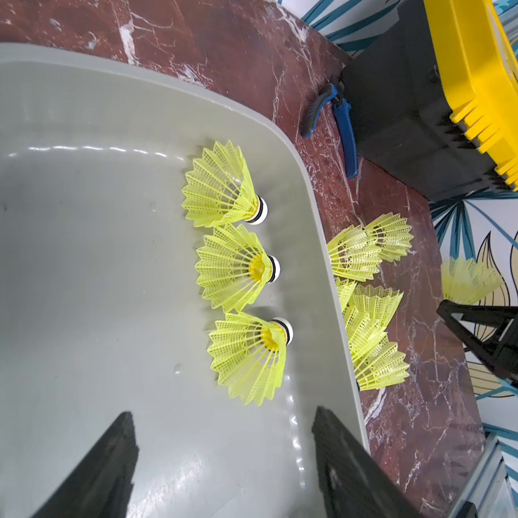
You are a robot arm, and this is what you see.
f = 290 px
Direction to move the gripper sideways, away from the neon yellow-green shuttlecock at pixel (388, 229): left.
the depth move for the neon yellow shuttlecock at pixel (250, 342) to reach the neon yellow-green shuttlecock at pixel (388, 229), relative to the camera, is farther
Since the neon yellow shuttlecock at pixel (250, 342) won't move, the neon yellow-green shuttlecock at pixel (388, 229) must go to the left in the image to meet it.
